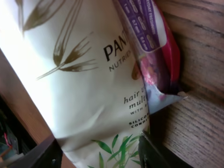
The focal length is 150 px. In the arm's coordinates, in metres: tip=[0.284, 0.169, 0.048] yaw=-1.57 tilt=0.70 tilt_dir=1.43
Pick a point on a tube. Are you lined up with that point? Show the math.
Tube: at (69, 84)
Going straight down, the gripper lands at: (100, 138)
Gap right in the image ≈ -0.004 m
Gap up in the image ≈ 0.041 m
Image right, in the arm's axes = (cos(yaw), sin(yaw)) = (cos(-1.57), sin(-1.57)) = (0.001, -1.000)
Image up, in the arm's axes = (-sin(yaw), cos(yaw)) = (1.000, 0.001)
Move = gap right · image right + gap up · image up = -0.004 · (0.001, -1.000) + 0.041 · (1.000, 0.001) = (0.041, 0.004) m
Target = tip + move = (0.284, 0.169) + (0.041, 0.004) = (0.325, 0.173) m
Distance to move = √(0.041² + 0.004²) = 0.041 m
Lined up (within 0.02 m)? 0.041 ≥ 0.02, so no
